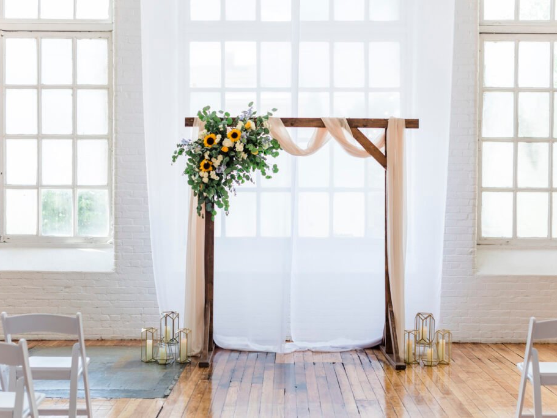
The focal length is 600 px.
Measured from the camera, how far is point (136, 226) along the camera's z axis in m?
5.89

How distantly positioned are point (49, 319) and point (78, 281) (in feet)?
9.81

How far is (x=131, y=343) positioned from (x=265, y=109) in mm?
2556

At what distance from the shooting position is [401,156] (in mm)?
5174

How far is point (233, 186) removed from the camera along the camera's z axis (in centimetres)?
529

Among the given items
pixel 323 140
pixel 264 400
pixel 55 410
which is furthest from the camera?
pixel 323 140

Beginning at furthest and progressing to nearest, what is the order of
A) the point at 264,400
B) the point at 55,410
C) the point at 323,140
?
the point at 323,140 > the point at 264,400 > the point at 55,410

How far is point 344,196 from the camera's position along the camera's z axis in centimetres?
566

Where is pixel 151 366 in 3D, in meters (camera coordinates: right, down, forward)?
(-1.03, 1.28, 4.94)

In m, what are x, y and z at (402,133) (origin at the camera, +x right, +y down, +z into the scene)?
(1.06, -0.65, 5.17)

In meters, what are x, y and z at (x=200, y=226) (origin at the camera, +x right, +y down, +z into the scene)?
(-0.68, 0.15, 5.27)

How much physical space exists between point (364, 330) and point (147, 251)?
2221 mm

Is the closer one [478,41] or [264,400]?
[264,400]

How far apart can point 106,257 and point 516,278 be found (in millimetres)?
4046

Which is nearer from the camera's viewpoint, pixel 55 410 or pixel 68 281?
pixel 55 410

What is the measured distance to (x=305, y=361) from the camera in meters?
5.15

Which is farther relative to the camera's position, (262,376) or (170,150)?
(170,150)

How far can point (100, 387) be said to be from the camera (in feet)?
14.3

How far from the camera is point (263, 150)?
194 inches

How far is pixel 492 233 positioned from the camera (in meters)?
6.14

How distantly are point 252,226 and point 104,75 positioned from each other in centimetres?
226

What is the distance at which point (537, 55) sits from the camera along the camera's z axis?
6111mm

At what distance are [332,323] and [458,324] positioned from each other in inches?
50.4
